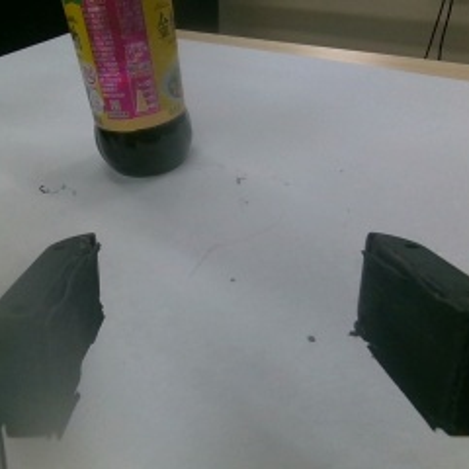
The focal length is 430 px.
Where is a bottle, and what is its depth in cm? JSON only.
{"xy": [135, 83], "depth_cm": 24.1}
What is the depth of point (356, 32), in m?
1.402
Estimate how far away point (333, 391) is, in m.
0.151
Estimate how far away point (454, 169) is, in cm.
25.3
